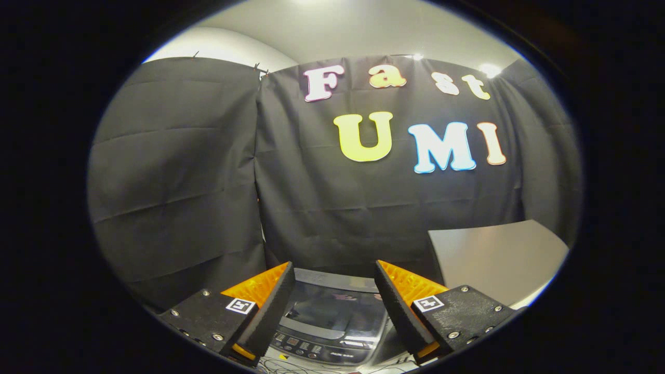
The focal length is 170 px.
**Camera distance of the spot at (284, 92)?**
85.9cm

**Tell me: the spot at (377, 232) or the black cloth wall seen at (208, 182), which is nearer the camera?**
the black cloth wall seen at (208, 182)

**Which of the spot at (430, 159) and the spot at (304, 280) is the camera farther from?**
the spot at (430, 159)

